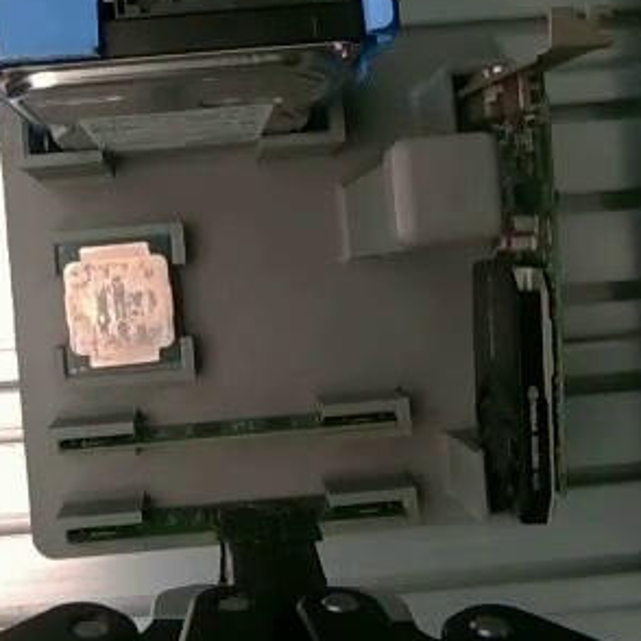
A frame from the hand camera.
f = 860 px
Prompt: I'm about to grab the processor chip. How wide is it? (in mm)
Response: I'd put it at 43 mm.

